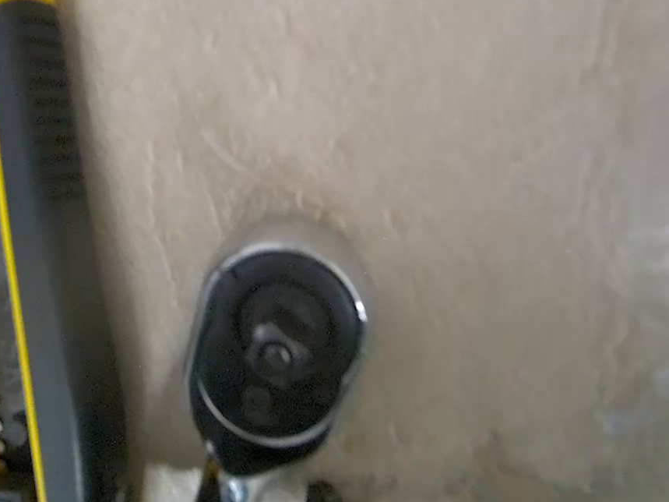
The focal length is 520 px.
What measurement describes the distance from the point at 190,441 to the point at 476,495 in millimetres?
51

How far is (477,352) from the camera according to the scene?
3.54 inches

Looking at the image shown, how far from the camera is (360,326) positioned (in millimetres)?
78

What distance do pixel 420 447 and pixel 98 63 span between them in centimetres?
8.2

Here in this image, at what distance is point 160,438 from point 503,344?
6.4cm

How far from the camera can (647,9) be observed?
0.247 feet

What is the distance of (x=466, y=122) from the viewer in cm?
8.1

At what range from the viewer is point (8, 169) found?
2.98 inches

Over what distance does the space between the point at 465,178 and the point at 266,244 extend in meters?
0.03

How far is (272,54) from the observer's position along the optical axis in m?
0.08

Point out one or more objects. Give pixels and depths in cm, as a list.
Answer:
- yellow-handled ratchet (277, 352): 7.9 cm

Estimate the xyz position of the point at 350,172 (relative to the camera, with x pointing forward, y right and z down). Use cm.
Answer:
(8.4, 0.2, -1.1)

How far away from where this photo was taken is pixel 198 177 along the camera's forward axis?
8.7cm

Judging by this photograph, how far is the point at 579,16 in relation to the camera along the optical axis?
0.249 feet

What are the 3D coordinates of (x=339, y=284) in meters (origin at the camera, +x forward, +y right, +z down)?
(0.076, 0.000, 0.004)
